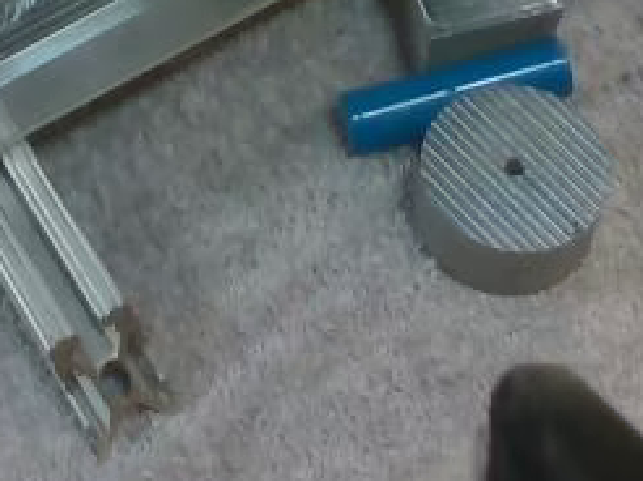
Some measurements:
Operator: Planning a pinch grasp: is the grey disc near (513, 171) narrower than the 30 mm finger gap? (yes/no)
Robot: No.
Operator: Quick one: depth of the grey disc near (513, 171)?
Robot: 42.6 cm.
